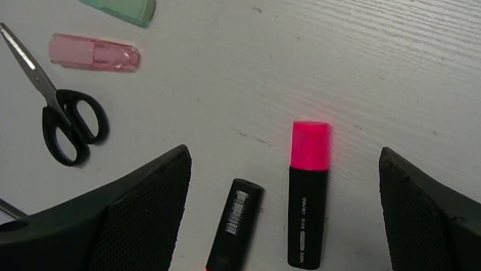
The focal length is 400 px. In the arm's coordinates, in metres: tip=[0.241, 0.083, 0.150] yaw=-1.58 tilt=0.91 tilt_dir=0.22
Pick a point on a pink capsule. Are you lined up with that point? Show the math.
Pink capsule: at (77, 52)
Spot straight below the gripper: (347, 133)
Error right in the picture ≈ -0.228 m
Error up in the picture ≈ 0.063 m
Picture right, in the arm's axes = (cos(yaw), sin(yaw)) = (cos(-1.58), sin(-1.58)) = (-0.009, -1.000)
Picture up, in the arm's axes = (-sin(yaw), cos(yaw)) = (1.000, -0.009)
Move = error right × picture right + error up × picture up = -0.228 × (-0.009, -1.000) + 0.063 × (1.000, -0.009) = (0.065, 0.227) m
Target = tip + move = (0.241, 0.083) + (0.065, 0.227) = (0.306, 0.310) m
Length of the move = √(0.065² + 0.227²) = 0.236 m
Lined up (within 0.02 m)? 0.236 ≥ 0.02, so no
